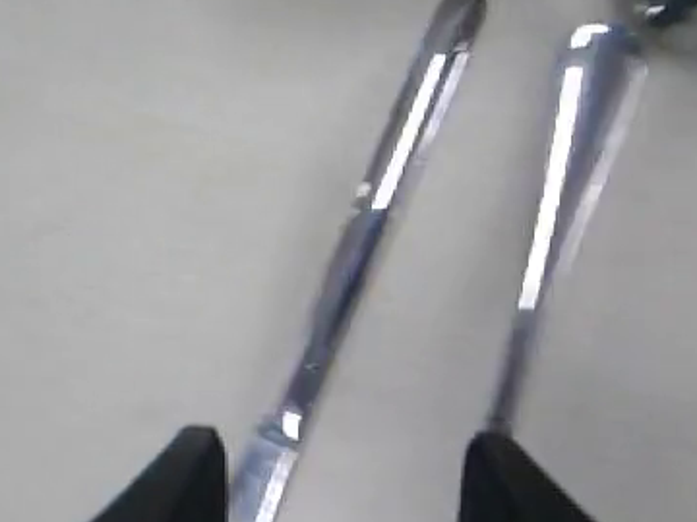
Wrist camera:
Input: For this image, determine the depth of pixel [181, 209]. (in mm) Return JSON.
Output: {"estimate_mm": 237}
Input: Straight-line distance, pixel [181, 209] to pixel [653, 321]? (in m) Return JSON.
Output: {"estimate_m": 0.115}
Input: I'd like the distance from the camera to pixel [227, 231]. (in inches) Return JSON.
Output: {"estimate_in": 9.2}
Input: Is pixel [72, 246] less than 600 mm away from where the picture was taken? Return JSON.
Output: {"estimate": true}
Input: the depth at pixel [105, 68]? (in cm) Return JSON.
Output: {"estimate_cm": 24.0}
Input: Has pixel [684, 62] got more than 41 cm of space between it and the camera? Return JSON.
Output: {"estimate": false}
